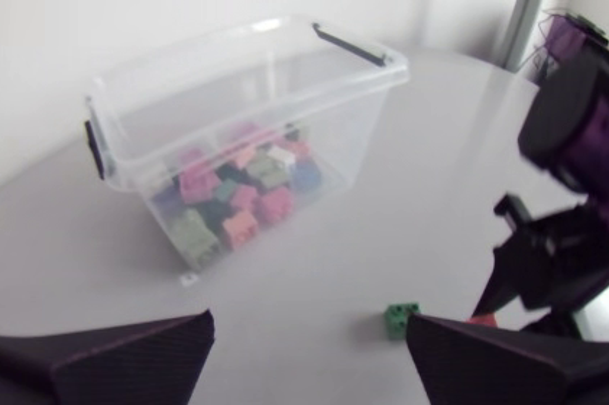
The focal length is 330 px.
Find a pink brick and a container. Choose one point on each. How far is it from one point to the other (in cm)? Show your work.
Pink brick: pixel (275, 203), depth ≈ 33.6 cm
Container: pixel (230, 123), depth ≈ 20.1 cm
Gap across the image ≈ 4.3 cm
Depth gap = 33.6 - 20.1 = 13.5 cm
Distance = √(gap across the image² + depth gap²) = √(4.3² + 13.5²) = 14.2 cm
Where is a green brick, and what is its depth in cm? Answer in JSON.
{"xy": [398, 313], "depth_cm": 29.4}
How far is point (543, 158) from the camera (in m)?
0.127
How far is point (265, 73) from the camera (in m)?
0.380
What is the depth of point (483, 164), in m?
0.465
